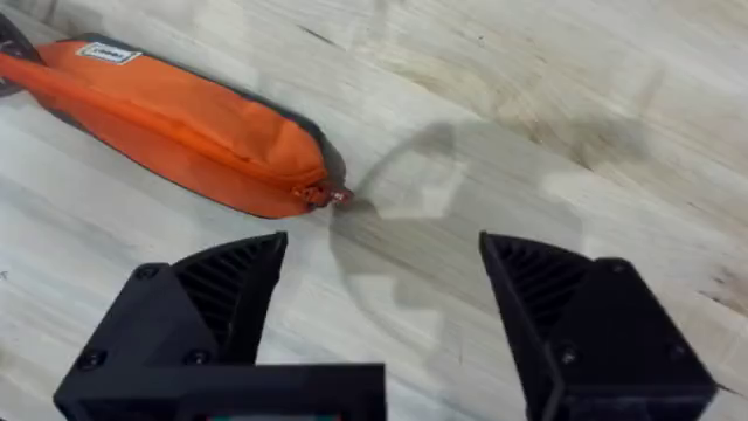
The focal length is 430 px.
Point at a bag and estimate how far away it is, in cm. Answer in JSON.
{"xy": [175, 123], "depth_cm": 27.0}
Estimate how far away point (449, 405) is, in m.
0.363
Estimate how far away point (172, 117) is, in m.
0.270
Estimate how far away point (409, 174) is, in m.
0.341
